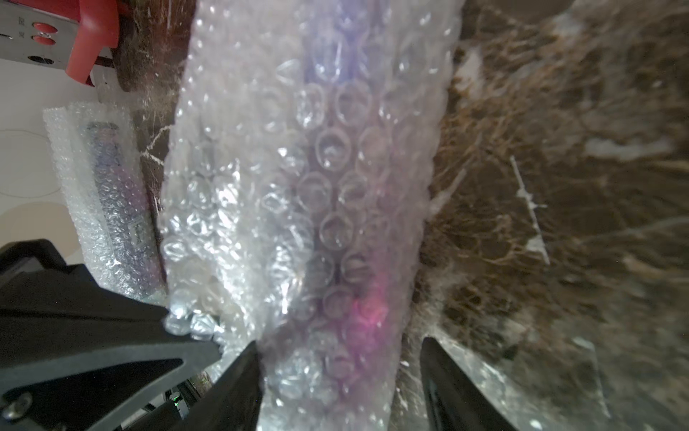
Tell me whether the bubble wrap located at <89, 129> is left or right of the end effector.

That's left.

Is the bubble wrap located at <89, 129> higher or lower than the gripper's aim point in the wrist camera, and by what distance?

Shift 4.8 cm up to line up.

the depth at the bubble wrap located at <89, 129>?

It's 26.3 cm away.

